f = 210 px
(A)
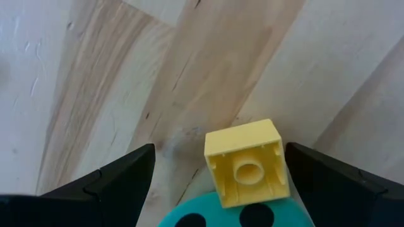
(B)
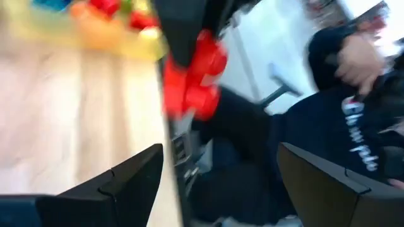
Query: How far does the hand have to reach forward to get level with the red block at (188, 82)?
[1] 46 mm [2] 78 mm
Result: 1
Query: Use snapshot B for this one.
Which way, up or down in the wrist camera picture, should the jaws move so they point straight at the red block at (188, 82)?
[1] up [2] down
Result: 1
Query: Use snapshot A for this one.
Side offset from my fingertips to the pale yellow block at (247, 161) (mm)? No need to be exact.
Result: Right: 8 mm
